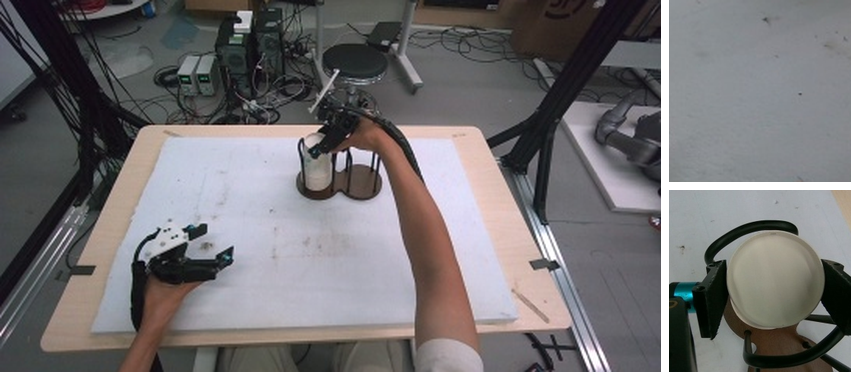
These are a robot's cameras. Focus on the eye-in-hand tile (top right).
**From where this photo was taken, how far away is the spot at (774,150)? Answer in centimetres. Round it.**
15 centimetres

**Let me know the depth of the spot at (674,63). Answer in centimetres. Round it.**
19 centimetres

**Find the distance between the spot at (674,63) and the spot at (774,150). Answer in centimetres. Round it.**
9 centimetres

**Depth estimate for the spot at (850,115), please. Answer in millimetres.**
169 millimetres

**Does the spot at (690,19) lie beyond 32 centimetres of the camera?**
no

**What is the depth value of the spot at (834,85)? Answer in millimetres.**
186 millimetres

